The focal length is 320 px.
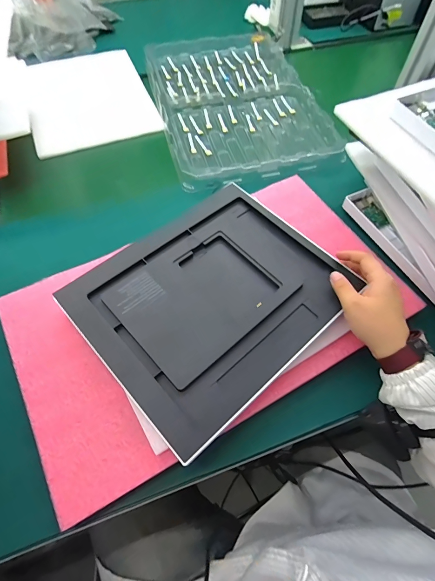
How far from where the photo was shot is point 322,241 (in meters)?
0.48

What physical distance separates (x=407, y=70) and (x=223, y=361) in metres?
0.54

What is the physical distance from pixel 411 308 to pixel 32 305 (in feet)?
1.66

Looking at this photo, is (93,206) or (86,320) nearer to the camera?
(86,320)

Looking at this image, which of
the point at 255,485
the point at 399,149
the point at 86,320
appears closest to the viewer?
the point at 86,320

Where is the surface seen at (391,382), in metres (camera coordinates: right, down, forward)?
(0.188, 0.101, 0.335)

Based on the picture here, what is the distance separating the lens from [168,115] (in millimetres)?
634

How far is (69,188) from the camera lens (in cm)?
66.2

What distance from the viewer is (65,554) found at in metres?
0.84

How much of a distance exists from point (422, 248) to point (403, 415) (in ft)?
0.73

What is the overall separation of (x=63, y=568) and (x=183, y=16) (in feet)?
5.22

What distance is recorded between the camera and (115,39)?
2.912ft

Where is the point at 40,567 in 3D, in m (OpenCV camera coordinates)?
(-0.477, 0.748, 0.819)

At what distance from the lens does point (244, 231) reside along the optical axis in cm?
44.7

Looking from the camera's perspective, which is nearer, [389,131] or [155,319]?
[155,319]

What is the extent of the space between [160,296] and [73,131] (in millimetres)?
558

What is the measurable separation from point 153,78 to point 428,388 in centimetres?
75.7

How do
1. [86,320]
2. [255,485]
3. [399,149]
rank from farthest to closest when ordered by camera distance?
[255,485] > [399,149] > [86,320]

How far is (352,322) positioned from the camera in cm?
35.3

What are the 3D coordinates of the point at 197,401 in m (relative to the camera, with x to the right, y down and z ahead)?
(-0.021, 0.119, 0.331)

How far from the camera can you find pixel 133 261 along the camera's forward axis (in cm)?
40.9

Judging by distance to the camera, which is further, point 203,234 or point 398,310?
point 203,234

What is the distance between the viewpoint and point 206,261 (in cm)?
42.0
